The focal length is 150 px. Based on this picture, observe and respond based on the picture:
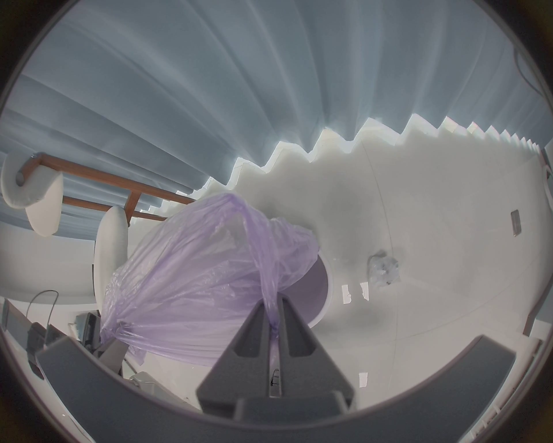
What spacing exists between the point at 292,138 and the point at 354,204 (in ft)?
1.068

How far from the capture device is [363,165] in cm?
47.0

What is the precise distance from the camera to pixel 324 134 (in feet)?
1.771

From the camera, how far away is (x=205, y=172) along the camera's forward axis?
0.539 meters

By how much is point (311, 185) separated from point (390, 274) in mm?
390

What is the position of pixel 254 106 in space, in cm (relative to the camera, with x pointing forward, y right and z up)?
(38.9, -6.3, 36.1)

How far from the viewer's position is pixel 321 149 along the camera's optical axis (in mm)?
538

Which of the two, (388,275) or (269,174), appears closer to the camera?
(388,275)

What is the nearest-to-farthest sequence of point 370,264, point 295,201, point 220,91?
point 220,91 < point 370,264 < point 295,201

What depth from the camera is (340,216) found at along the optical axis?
1.580ft

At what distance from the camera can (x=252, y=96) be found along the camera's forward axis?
0.360 meters

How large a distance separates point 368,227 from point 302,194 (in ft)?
0.851

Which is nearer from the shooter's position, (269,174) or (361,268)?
(361,268)

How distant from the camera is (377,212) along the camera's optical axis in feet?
1.434

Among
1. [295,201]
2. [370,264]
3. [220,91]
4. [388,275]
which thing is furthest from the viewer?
[295,201]

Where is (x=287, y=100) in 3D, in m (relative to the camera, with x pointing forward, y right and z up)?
(0.310, 0.033, 0.308)

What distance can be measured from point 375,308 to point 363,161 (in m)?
0.512

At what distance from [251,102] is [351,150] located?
0.390 metres

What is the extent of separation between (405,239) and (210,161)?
75.6 cm

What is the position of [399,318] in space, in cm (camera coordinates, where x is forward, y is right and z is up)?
(35.4, 41.9, -32.2)

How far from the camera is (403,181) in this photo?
1.348 feet

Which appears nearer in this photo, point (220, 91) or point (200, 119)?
point (220, 91)

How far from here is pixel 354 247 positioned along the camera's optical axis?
45.1 cm
